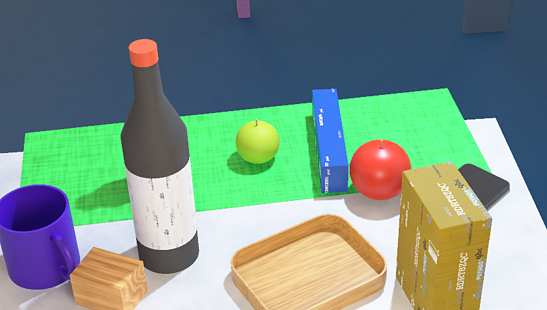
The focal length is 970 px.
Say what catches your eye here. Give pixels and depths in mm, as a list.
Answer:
- block (108,281): 1113 mm
- bottle (158,170): 1094 mm
- box (441,239): 1009 mm

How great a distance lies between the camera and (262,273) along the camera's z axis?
118.4 centimetres

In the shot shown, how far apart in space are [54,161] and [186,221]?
30.9cm

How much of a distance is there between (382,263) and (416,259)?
0.292ft

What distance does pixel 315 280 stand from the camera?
1171 mm

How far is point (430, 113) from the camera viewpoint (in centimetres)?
144.5

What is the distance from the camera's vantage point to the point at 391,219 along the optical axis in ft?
4.133

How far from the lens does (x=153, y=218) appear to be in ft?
3.735

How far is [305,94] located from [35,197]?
5.893 ft

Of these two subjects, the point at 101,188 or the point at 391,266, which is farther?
the point at 101,188

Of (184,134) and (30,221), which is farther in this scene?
(30,221)

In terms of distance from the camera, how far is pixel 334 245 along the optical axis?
122.0 centimetres

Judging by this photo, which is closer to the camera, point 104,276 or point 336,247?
point 104,276

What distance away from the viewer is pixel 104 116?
9.434 ft

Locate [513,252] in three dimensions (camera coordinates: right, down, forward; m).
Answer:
(0.297, 0.121, 1.204)

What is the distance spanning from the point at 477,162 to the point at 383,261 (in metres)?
0.263

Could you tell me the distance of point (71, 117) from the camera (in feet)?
9.441

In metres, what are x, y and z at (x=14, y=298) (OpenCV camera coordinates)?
(-0.311, 0.172, 1.166)
